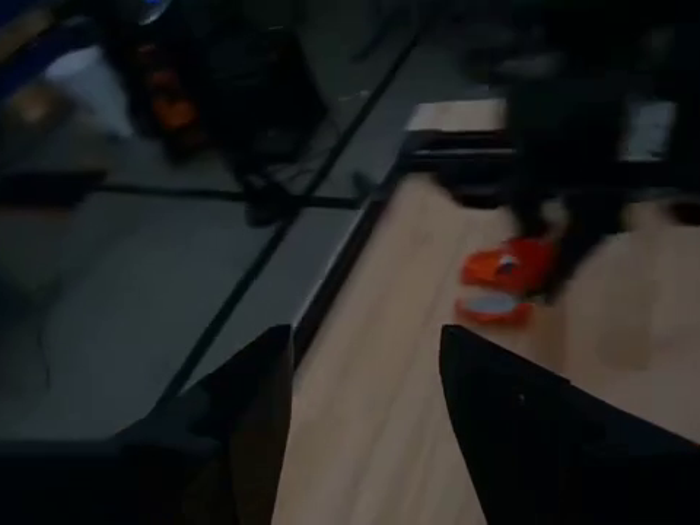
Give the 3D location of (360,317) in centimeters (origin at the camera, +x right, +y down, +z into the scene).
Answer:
(1.3, 6.8, 58.4)

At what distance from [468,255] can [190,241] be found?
6.708 feet

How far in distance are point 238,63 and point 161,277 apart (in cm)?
114.8

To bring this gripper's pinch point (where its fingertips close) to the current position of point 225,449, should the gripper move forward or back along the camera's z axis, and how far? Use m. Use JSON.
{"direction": "back", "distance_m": 0.053}

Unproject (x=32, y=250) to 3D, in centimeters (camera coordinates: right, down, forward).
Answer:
(-201.5, -7.9, 288.8)

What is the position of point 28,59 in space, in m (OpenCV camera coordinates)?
(-2.551, -1.615, 3.611)

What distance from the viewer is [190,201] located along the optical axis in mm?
2657

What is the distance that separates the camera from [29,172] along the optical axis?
3755 mm

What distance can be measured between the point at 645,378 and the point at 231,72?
2.336m

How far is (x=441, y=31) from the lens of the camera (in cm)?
311.2

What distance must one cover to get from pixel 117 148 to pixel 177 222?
1439mm

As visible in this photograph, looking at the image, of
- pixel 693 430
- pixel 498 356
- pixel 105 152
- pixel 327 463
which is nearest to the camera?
pixel 498 356

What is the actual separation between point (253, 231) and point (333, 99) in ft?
3.804

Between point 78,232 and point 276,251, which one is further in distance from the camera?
point 78,232

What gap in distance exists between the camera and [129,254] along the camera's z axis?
2.492 m

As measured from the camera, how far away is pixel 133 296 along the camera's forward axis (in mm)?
2229

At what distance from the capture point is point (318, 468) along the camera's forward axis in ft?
1.543

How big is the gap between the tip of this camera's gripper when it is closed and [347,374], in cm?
43.9

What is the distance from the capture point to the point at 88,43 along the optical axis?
343.2 cm

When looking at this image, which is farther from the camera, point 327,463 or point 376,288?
point 376,288

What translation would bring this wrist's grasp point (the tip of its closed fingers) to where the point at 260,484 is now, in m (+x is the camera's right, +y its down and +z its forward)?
(-0.020, 0.016, -0.035)

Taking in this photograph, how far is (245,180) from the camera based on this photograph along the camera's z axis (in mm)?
2283

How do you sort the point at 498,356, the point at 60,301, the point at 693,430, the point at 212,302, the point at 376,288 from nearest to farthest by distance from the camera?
1. the point at 498,356
2. the point at 693,430
3. the point at 376,288
4. the point at 212,302
5. the point at 60,301

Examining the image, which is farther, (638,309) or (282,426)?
(638,309)

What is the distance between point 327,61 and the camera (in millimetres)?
3342

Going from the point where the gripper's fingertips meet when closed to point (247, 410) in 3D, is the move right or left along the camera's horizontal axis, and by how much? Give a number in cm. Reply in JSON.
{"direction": "left", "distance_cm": 1.9}

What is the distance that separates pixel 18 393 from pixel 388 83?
253.1 cm
